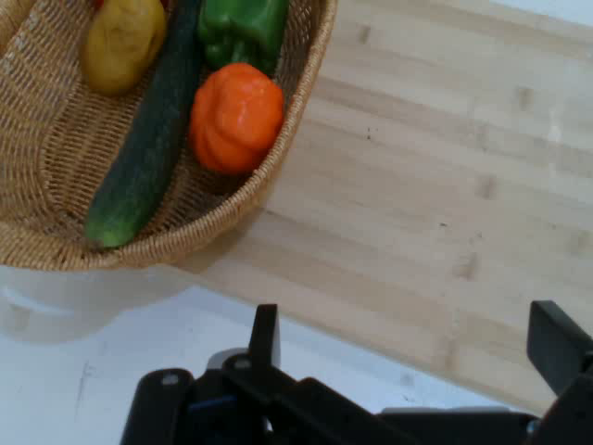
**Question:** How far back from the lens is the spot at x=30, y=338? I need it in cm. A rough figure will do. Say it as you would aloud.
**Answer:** Forty-two centimetres

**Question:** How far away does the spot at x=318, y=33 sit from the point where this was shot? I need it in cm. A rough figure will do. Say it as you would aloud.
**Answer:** Forty-two centimetres

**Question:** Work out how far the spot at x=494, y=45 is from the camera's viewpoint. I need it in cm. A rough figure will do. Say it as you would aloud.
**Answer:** Fifty centimetres

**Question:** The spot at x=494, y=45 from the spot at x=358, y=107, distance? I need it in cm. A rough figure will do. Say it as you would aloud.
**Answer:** Fourteen centimetres

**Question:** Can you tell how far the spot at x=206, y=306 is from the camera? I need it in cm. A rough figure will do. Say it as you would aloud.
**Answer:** Forty-three centimetres

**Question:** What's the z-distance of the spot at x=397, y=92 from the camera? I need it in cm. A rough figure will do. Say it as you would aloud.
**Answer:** Forty-nine centimetres

